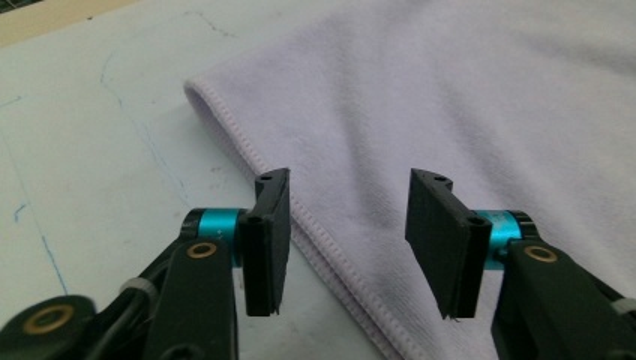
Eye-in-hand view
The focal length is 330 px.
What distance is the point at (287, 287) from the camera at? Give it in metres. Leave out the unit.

0.123

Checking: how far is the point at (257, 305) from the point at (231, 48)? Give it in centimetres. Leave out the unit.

15.9

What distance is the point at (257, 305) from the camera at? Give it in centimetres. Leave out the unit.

7.5

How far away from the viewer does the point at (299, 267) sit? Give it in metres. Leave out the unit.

0.127

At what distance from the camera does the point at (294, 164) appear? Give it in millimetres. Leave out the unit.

150

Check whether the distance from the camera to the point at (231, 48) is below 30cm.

yes

